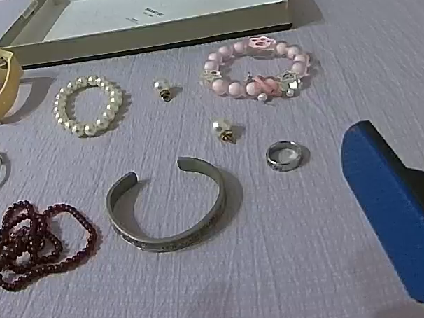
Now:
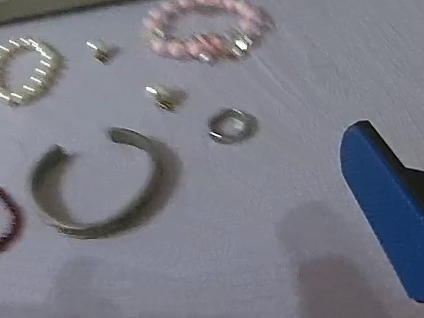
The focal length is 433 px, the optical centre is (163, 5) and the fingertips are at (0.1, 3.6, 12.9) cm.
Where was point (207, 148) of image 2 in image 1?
[266, 175]
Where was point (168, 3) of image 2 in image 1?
[224, 47]
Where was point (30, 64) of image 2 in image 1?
[96, 99]
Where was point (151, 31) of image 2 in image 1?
[210, 73]
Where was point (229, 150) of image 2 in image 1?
[286, 177]
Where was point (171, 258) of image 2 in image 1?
[239, 268]
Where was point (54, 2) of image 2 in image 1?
[116, 43]
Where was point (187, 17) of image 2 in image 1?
[242, 60]
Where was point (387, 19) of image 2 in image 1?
out of view
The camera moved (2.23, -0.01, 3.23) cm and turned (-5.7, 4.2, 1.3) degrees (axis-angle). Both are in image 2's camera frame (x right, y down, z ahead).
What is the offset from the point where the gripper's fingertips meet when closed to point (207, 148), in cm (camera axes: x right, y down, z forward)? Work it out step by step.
Same point in image 1: (266, 175)
Lens distortion: too large to triangulate
Estimated depth: about 21.9 cm
Right of the camera: about 2.3 cm
Down from the camera: about 7.5 cm
Offset = (right, down, depth) - fingertips = (2.3, 7.5, 21.9) - (0.1, 3.6, 12.9) = (2.2, 3.9, 9.0) cm
Would closing now pinch that exact spot? no
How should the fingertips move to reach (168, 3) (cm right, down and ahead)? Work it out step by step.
Same point in image 1: (224, 47)
Lens distortion: small
Corrected for the turn = (224, 47) rotated by (5.7, -4.2, -1.3) degrees = (192, 3)
Shift in x = 192 - 168 = 24 px
Pixels from centre = 192 - 163 = 29 px
Depth = (focal length * move right - pixels from centre * move ahead) / shift = (433 * 2.23 - 29 * 3.23) / 24 = (965.59 - 93.67) / 24 = 871.92 / 24 = 36.3 cm
Right of the camera = (x - centre x) * depth / focal length = (168 - 163) * 36.3 / 433 = 0.4 cm
Down from the camera = (y - centre y) * depth / focal length = (3 - 5) * 36.3 / 433 = -0.2 cm
Offset = (right, down, depth) - fingertips = (0.4, -0.2, 36.3) - (0.1, 3.6, 12.9) = (0.3, -3.8, 23.4) cm
Would closing now pinch that exact spot? no
